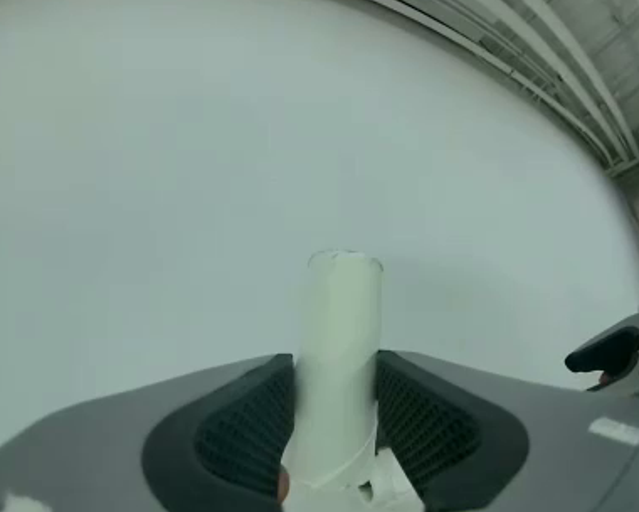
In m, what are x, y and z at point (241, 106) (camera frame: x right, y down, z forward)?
(-0.159, -0.291, 0.441)

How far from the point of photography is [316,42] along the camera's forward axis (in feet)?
1.960

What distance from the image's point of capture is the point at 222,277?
0.346 metres

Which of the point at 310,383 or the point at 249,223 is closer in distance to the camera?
the point at 310,383

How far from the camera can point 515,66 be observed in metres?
1.063

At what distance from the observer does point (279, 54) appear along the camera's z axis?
20.83 inches

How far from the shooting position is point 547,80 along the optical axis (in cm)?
109.7

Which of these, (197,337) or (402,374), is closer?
(402,374)

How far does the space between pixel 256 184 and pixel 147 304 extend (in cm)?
24.2

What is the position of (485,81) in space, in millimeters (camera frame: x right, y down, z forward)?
(849, -884, 963)

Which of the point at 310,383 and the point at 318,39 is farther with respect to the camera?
the point at 318,39

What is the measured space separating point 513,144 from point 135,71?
4.248 feet

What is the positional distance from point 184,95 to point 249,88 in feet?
0.449

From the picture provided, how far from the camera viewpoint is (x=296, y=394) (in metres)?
0.112

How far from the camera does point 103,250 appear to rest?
0.297 meters

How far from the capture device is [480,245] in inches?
21.65

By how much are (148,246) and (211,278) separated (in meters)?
0.100

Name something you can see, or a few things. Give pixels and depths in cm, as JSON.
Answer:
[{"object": "tube", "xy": [338, 356], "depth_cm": 11.1}]
